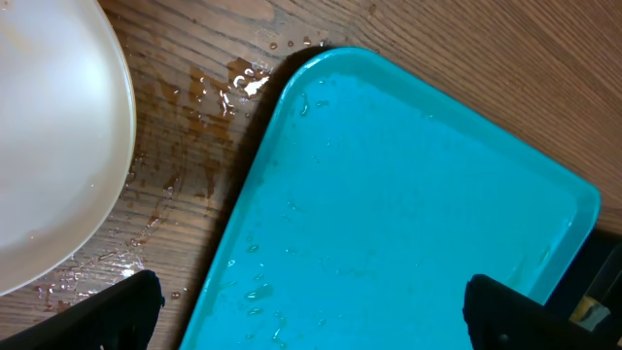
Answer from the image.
- lateral correction for the plate at <50, 146>: 13.3 centimeters to the left
- the tray at <389, 214> ahead of fingertips along the tool axis: 15.3 centimeters
- L/R of the tray at <389, 214> w.r.t. gripper: Right
- Own-frame vertical gripper shift toward the plate at <50, 146>: Up
